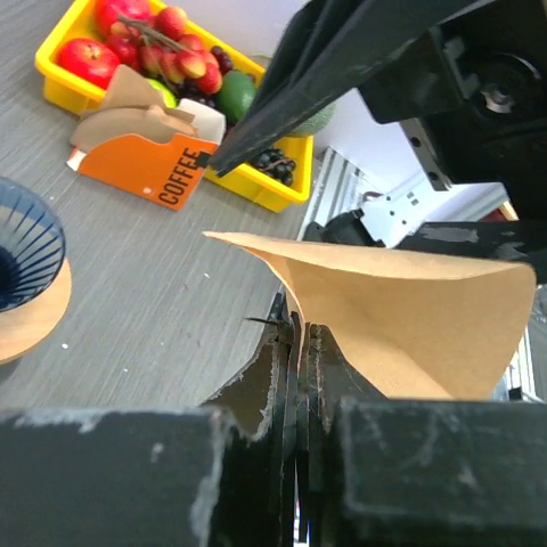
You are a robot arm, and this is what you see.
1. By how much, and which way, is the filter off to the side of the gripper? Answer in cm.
Left 20.2 centimeters
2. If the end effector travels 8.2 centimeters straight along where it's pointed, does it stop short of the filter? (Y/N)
Y
